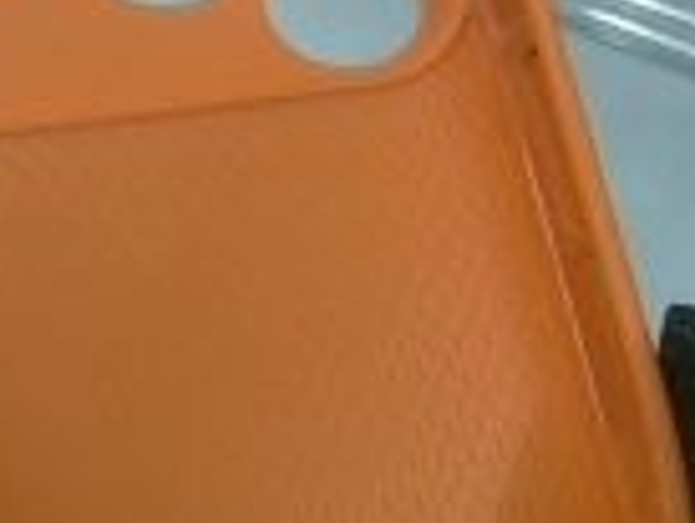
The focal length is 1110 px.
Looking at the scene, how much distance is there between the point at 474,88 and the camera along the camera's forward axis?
0.351 ft

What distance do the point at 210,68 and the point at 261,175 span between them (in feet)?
0.04

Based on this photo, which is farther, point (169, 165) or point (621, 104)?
point (621, 104)

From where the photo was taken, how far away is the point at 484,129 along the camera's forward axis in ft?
0.35

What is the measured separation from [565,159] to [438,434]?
2.6 cm

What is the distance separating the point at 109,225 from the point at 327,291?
20mm

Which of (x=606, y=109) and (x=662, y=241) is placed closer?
(x=662, y=241)

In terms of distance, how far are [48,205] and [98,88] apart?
0.01m

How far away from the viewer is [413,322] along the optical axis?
0.10 meters

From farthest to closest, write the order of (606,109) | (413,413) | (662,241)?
(606,109), (662,241), (413,413)

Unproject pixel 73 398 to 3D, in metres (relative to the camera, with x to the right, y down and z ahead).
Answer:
(-0.023, 0.012, 0.091)

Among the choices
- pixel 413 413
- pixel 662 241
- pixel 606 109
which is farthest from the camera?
pixel 606 109

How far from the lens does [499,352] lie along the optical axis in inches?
3.93

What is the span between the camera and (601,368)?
0.10 meters

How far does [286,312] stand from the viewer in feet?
0.32

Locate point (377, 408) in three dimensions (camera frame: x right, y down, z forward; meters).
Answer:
(0.002, 0.013, 0.097)

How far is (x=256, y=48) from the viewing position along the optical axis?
0.348 feet

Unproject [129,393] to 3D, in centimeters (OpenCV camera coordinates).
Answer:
(-1.9, 1.1, 9.3)

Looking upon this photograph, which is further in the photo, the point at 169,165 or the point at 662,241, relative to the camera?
the point at 662,241

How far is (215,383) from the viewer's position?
0.10 metres

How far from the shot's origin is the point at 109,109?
0.331 ft

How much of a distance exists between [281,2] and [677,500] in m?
0.21

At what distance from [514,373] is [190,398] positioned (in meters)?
0.03
